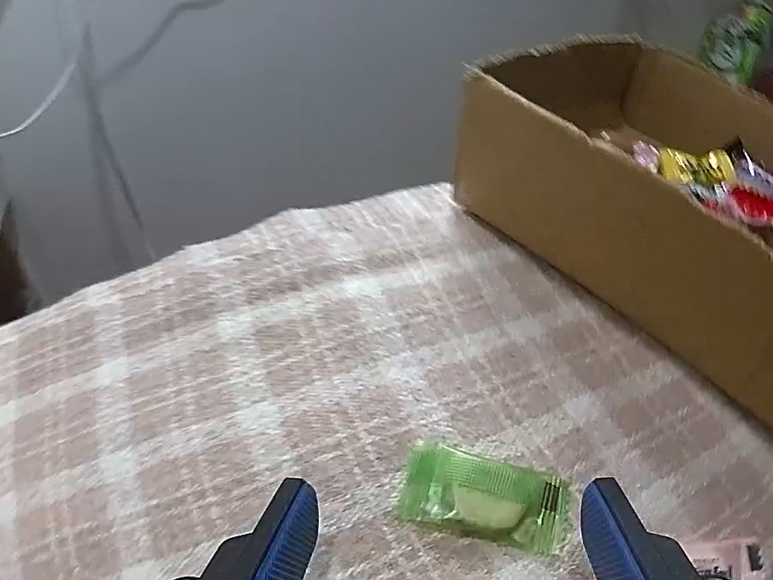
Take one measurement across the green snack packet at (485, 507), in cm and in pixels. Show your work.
Real size ≈ 2.2 cm
Edges: (478, 537), (497, 460)
Apparent size = √((497 - 478)² + (537 - 460)²) = 79 px
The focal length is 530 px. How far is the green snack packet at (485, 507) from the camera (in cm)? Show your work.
Distance from the camera = focal length · real size / apparent size = 530 · 2.2 / 79 = 14.8 cm
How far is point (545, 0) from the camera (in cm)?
59.8
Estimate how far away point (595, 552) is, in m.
0.104
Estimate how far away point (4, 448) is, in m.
0.130
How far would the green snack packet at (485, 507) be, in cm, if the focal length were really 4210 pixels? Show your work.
Distance from the camera = focal length · real size / apparent size = 4210 · 2.2 / 79 = 117.2 cm
